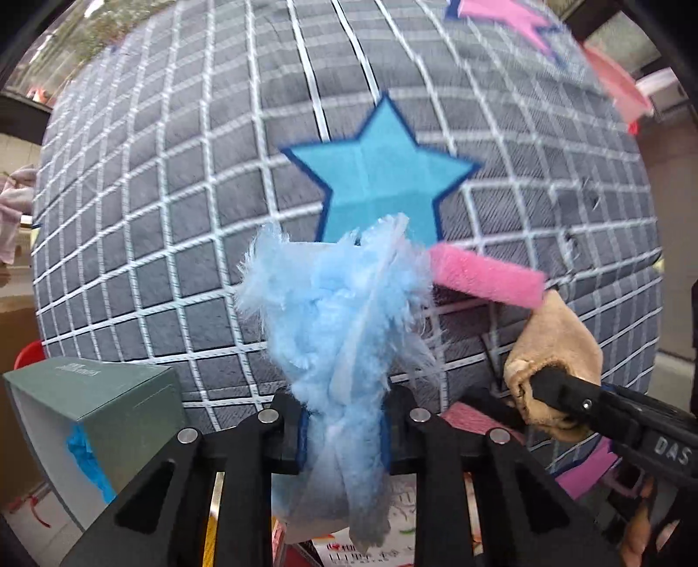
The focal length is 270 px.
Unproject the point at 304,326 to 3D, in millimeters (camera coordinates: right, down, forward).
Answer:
(-11, 8, 80)

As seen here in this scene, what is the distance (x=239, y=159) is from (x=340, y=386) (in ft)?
0.490

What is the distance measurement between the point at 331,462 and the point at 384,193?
0.455ft

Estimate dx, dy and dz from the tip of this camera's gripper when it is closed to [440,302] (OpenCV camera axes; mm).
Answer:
(58, -32, 21)

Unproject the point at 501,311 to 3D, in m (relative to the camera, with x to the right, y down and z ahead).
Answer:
(0.102, 0.008, 0.150)

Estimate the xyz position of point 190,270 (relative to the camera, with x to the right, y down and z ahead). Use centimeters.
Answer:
(-10.0, -1.8, 15.6)

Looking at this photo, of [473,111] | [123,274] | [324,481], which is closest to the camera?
[324,481]

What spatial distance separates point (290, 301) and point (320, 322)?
0.011 metres

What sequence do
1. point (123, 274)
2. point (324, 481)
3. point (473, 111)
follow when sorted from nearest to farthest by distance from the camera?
1. point (324, 481)
2. point (473, 111)
3. point (123, 274)

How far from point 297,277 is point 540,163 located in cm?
19.3

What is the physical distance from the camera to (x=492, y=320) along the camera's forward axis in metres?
0.151

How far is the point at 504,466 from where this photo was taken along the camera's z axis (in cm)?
4.9

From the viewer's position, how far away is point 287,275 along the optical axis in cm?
8.0

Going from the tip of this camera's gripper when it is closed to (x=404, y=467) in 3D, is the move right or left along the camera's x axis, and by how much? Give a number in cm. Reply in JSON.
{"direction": "right", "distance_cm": 1.8}

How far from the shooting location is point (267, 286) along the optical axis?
3.10 inches

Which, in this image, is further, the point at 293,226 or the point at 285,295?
the point at 293,226

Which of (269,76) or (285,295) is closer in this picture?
(285,295)

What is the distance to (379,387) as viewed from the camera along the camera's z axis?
0.279ft

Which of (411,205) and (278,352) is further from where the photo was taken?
(411,205)

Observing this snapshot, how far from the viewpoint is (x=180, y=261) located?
0.156m

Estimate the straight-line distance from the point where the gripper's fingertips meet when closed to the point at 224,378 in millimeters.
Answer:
87

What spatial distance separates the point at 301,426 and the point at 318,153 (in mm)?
146

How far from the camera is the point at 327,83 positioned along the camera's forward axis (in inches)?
5.46

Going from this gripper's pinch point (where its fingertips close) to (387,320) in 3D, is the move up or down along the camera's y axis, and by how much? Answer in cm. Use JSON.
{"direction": "up", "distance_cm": 2.7}

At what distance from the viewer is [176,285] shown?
0.517 feet

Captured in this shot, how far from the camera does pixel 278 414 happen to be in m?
0.077

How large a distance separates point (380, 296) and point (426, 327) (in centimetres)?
8.3
